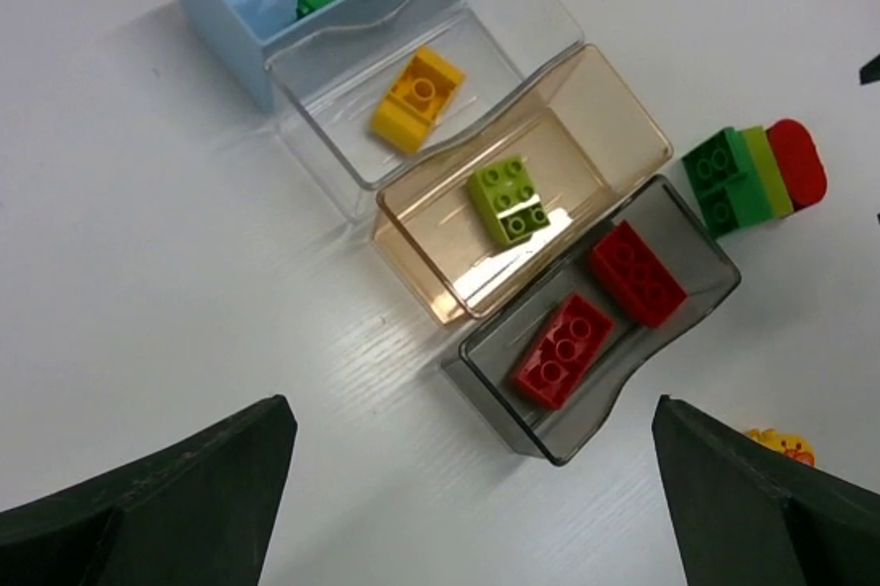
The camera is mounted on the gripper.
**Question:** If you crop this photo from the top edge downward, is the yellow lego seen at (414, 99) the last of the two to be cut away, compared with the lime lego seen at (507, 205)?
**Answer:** no

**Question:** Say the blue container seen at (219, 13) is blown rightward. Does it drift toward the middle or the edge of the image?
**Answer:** the middle

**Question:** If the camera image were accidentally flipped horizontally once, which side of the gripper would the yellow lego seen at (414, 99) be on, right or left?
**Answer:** right

